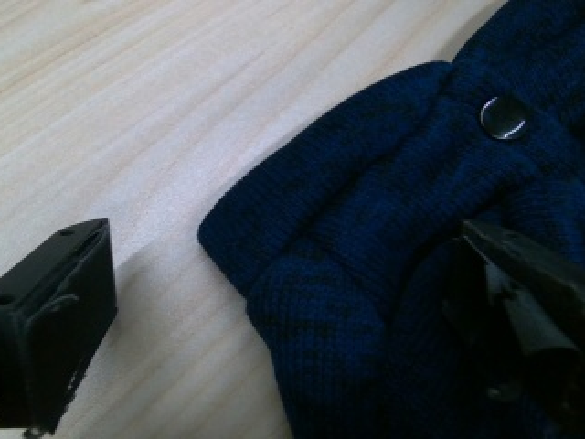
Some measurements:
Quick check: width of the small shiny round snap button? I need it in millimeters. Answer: 12 mm
